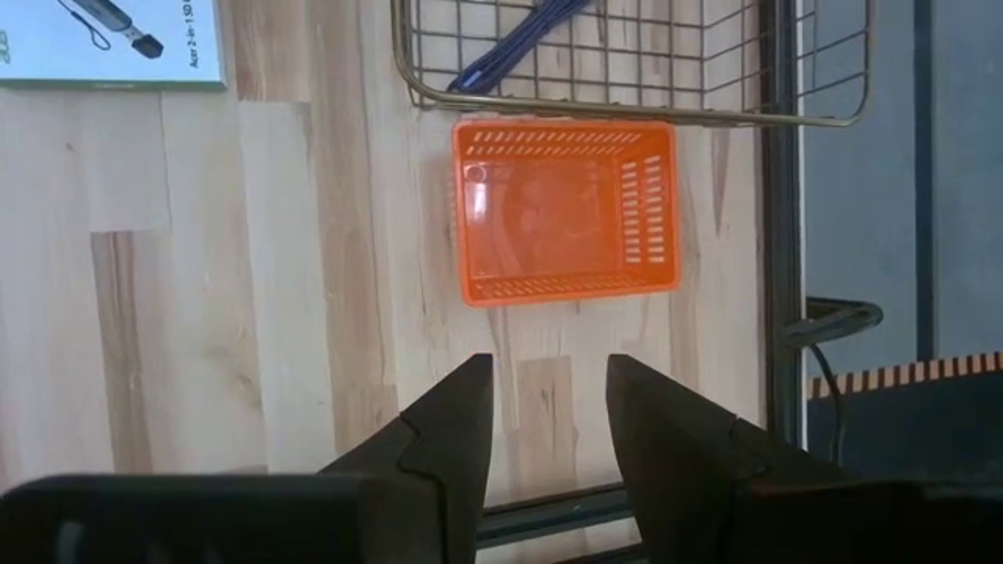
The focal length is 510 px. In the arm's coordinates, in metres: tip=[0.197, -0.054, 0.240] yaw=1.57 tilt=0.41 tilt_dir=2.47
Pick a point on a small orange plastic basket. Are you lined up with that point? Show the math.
Small orange plastic basket: at (566, 210)
Where the gripper would land: (422, 293)
Gap right in the picture ≈ 0.108 m
Gap up in the picture ≈ 0.061 m
Picture right, in the arm's axes = (cos(yaw), sin(yaw)) = (cos(1.57), sin(1.57)) = (0.001, 1.000)
Picture up, in the arm's axes = (-sin(yaw), cos(yaw)) = (-1.000, 0.001)
Move = gap right × picture right + gap up × picture up = 0.108 × (0.001, 1.000) + 0.061 × (-1.000, 0.001) = (-0.061, 0.108) m
Target = tip + move = (0.197, -0.054) + (-0.061, 0.108) = (0.136, 0.054) m
Distance to move = √((-0.061)² + 0.108²) = 0.124 m
Lined up (within 0.02 m)? 0.124 ≥ 0.02, so no
